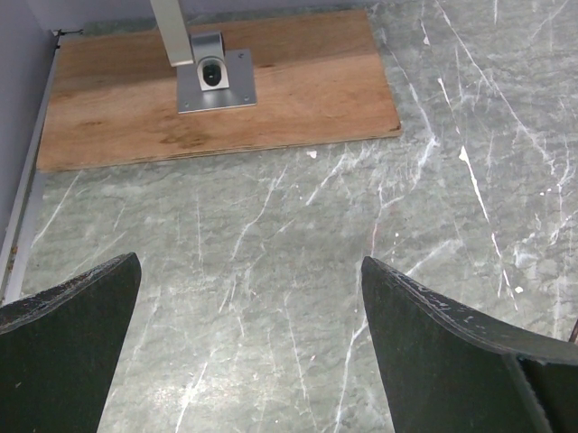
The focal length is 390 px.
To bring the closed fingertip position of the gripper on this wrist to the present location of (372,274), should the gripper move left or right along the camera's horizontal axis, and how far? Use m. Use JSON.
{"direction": "right", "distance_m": 0.044}

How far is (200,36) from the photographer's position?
1.457ft

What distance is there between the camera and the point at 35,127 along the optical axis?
0.501 m

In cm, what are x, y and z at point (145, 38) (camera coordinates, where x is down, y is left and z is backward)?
(-25.4, 20.4, -54.1)

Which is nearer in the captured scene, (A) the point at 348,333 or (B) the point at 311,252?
(A) the point at 348,333

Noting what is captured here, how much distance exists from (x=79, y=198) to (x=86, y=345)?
1.286 feet

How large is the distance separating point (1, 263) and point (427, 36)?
624 mm

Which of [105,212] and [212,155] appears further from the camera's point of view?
[212,155]

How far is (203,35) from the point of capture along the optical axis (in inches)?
17.51

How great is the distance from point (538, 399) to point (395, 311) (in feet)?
0.187

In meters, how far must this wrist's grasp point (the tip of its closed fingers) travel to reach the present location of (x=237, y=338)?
0.249

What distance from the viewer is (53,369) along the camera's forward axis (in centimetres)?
8.6

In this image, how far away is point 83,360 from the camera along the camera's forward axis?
10.1 cm

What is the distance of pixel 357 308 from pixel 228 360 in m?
0.135

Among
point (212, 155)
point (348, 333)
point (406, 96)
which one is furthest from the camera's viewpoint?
point (406, 96)

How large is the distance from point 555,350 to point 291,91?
0.470m

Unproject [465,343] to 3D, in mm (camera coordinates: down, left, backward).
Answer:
(24, -33, -75)

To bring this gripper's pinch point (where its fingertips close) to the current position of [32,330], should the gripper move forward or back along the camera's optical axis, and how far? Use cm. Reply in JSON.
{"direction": "back", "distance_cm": 7.1}

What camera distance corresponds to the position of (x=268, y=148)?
1.543 feet

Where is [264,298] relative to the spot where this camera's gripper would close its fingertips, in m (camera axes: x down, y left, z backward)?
(0.064, 0.010, -0.244)

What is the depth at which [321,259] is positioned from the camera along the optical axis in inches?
16.19

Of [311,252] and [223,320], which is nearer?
[223,320]

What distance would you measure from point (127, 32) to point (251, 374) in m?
0.514

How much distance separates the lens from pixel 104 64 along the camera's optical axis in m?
0.518

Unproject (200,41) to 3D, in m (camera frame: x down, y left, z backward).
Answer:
(-0.201, 0.102, -0.443)

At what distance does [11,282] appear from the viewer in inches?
16.06

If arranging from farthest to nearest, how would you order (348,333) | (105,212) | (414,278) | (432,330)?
(105,212) > (414,278) > (348,333) > (432,330)
